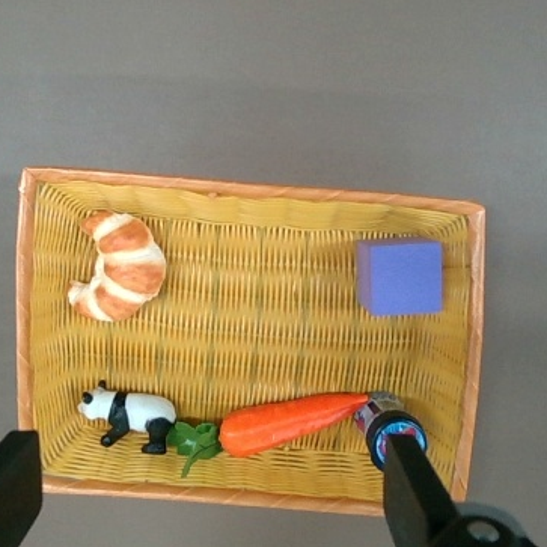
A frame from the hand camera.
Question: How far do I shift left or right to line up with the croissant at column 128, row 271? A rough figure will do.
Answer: left by 9 cm

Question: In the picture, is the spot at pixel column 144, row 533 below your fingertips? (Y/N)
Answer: Y

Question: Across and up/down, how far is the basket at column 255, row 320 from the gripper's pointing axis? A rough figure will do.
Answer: right by 2 cm / down by 4 cm

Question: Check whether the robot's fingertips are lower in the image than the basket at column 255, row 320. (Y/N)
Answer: Y

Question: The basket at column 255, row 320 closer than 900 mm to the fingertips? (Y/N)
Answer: Y

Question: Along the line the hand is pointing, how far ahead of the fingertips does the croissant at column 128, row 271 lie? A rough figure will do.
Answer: 34 cm

